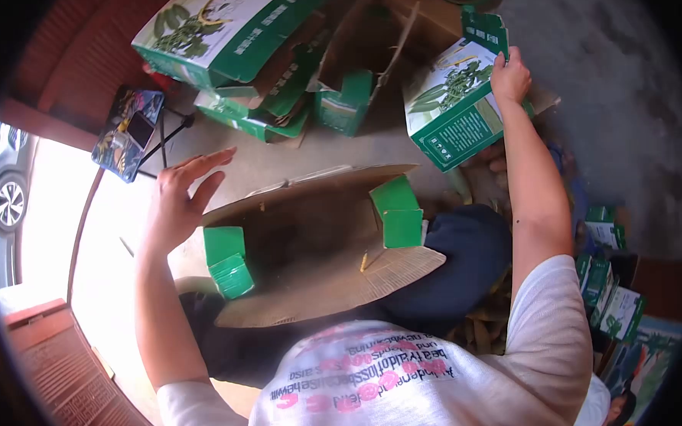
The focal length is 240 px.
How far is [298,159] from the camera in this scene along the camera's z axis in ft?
2.407

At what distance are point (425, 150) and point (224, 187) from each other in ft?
1.986

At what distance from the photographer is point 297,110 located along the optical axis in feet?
1.950

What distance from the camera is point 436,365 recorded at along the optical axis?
197mm

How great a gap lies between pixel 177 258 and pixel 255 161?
0.427 m

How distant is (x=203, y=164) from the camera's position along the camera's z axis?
211 mm

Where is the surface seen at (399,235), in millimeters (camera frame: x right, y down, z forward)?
(97, 37, 379)

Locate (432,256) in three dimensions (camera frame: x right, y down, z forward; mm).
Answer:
(134, 65, 324)

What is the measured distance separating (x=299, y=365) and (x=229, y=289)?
17.0cm

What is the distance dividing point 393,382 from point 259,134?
0.639 m

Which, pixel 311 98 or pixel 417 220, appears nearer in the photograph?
pixel 417 220

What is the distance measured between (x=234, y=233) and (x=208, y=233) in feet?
0.153

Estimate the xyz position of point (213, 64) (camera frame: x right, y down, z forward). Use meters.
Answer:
(-0.228, -0.259, 0.309)

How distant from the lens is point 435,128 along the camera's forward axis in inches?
16.66

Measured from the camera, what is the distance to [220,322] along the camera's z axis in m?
0.262

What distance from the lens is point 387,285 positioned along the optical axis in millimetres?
308

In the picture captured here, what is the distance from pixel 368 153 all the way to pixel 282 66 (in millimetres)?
404

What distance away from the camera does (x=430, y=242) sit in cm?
37.8

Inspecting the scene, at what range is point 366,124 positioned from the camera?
2.447 ft
